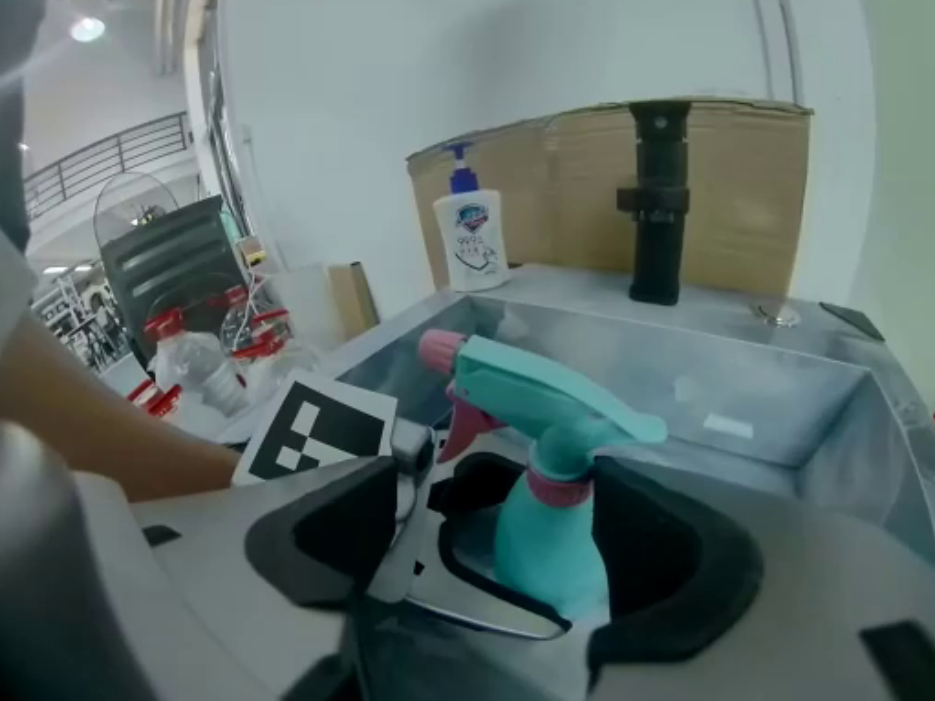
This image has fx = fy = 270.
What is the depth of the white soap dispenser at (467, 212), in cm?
31.6
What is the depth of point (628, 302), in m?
0.26
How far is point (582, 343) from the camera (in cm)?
27.4
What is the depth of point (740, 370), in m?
0.19
